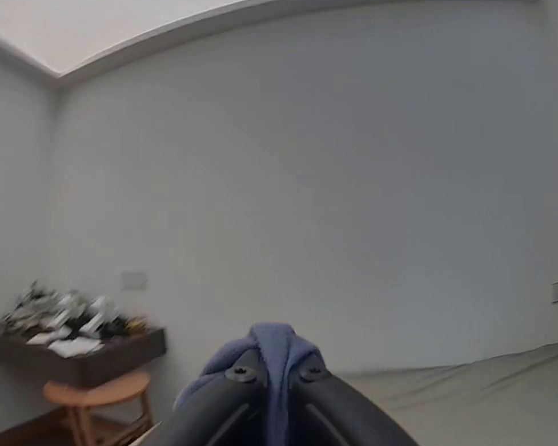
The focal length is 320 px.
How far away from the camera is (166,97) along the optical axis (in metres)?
1.693

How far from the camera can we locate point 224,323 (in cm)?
150.6

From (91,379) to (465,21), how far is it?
2427mm

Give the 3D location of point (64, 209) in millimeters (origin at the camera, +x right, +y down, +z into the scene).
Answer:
(-1395, -82, 1825)

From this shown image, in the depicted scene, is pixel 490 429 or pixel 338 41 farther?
pixel 338 41

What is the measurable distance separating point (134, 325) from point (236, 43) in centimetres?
158.8

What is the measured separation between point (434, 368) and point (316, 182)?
3.304ft

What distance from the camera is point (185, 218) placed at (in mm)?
1594

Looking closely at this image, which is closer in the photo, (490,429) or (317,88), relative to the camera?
(490,429)

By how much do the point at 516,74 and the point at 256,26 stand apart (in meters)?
1.422

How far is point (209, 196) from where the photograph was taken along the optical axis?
61.90 inches

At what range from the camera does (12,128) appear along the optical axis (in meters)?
1.592

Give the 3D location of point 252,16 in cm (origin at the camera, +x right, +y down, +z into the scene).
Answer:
(-14.7, -112.2, 153.3)

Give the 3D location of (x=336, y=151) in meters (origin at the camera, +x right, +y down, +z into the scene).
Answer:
(0.263, -0.324, 1.443)

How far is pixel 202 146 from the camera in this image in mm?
1606

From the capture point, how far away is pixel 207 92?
1630 millimetres

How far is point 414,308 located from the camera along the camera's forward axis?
131.2 cm

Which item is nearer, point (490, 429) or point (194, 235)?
point (490, 429)

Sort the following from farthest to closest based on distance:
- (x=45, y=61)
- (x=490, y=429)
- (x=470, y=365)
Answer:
1. (x=45, y=61)
2. (x=470, y=365)
3. (x=490, y=429)

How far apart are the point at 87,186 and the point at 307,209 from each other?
1.363 m

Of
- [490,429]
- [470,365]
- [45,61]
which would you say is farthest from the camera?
[45,61]

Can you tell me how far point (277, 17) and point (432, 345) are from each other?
1.830 m

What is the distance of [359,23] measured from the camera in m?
1.460
